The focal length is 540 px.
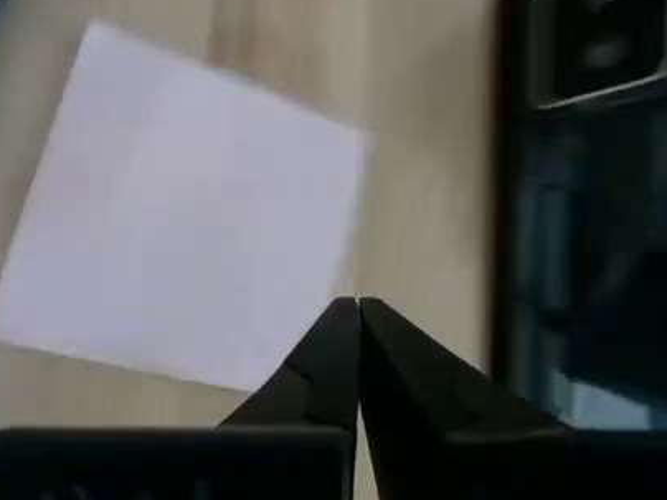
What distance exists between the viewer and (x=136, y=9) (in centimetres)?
13.6

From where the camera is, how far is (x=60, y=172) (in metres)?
0.125

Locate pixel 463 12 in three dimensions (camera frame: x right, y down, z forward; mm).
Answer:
(44, -82, 184)

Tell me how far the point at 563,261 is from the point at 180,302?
0.409ft

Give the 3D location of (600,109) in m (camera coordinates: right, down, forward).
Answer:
(0.080, -0.042, 0.164)

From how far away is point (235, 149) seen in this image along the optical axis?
0.145 meters

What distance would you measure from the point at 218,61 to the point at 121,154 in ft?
0.123

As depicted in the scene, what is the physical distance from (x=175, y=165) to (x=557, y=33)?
126 mm

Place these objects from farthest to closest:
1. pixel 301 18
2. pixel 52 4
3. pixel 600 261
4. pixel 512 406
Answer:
1. pixel 600 261
2. pixel 301 18
3. pixel 52 4
4. pixel 512 406

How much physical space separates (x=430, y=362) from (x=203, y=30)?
11.2 centimetres

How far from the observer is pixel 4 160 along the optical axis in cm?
12.1

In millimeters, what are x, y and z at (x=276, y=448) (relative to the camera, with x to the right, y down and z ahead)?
(-4, 13, 35)

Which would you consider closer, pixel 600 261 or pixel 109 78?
pixel 109 78

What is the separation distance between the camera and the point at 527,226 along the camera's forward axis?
18.0 cm

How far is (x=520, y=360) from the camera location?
0.177 m

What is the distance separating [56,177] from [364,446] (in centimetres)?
10.8

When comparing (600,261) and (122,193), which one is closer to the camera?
(122,193)

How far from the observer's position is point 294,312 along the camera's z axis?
14.8 centimetres

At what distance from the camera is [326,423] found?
6.1 centimetres

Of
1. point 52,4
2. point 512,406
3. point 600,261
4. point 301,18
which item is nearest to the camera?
point 512,406

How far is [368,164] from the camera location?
16.3cm

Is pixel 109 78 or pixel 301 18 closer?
pixel 109 78

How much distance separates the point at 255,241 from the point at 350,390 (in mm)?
82
